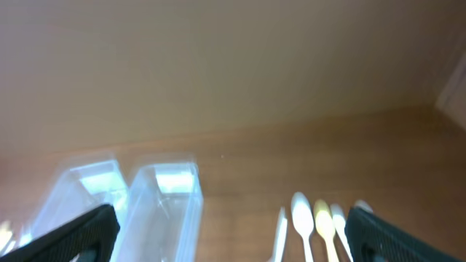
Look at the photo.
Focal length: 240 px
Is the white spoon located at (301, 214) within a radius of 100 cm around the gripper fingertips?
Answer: Yes
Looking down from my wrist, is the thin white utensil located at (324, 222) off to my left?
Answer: No
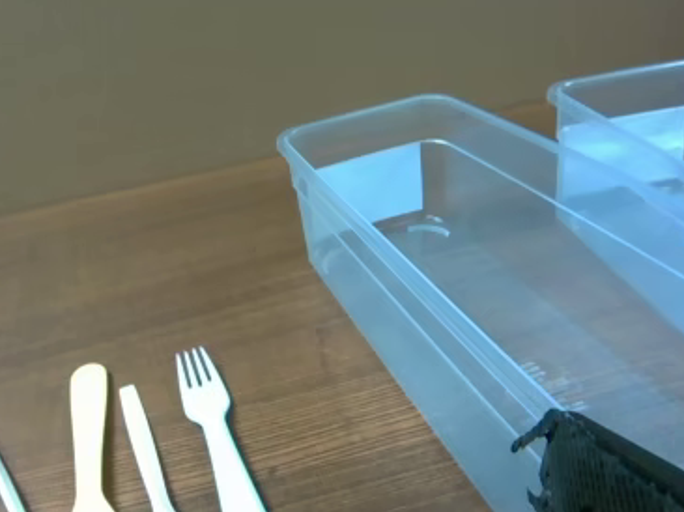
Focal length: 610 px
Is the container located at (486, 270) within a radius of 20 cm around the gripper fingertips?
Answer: No
